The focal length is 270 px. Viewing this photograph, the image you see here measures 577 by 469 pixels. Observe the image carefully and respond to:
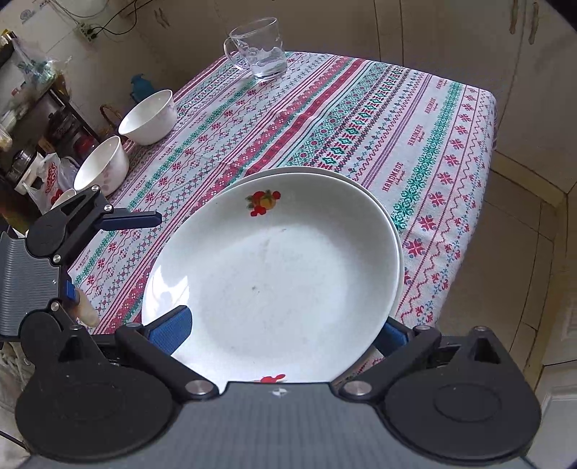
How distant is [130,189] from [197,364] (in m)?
0.322

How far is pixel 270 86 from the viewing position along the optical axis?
0.375m

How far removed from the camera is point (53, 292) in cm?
14.6

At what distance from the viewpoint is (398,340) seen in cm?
9.6

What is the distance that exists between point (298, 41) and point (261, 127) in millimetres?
856

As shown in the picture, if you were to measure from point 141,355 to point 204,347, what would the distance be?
0.321ft

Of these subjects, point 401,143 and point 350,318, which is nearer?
point 350,318

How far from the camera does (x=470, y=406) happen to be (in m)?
0.041

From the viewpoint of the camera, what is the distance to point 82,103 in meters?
1.202

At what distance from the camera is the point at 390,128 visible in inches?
10.58

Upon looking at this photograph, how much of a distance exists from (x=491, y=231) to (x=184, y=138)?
0.920 metres

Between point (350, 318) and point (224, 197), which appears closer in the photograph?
point (350, 318)

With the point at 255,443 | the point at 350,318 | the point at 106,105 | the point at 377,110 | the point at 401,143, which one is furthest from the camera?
the point at 106,105

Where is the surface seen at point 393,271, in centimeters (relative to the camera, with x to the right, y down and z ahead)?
(6.3, 1.3, 14.0)

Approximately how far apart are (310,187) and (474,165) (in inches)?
7.38

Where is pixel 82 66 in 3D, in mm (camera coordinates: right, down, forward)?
(-1255, -1150, 1054)

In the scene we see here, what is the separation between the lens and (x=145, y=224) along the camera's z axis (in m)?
0.205

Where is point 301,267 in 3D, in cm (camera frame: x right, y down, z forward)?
(1.5, 1.3, 18.3)

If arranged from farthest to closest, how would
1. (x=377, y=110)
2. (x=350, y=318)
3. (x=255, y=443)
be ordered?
(x=377, y=110)
(x=350, y=318)
(x=255, y=443)

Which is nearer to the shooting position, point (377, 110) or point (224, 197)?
point (224, 197)

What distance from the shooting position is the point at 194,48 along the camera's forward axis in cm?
117.1

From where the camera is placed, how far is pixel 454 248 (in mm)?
192

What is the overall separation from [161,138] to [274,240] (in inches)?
13.11
